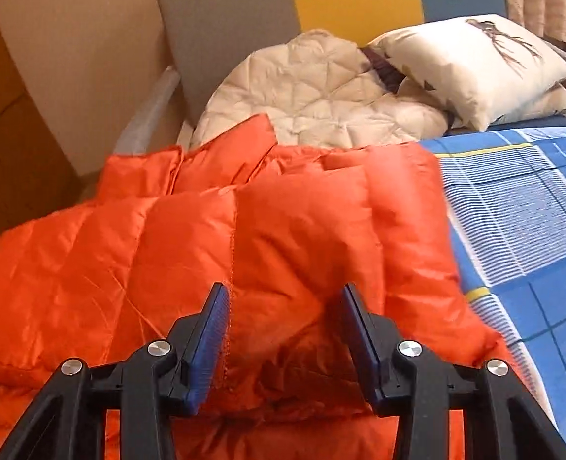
depth of the beige quilted coat near <319, 94>	25.4 in.
depth of the white pillow near <477, 65>	17.4 in.
depth of point <477, 350>	5.4 in.
depth of the jacket near <196, 252>	7.3 in.
depth of point <116, 92>	43.5 in.
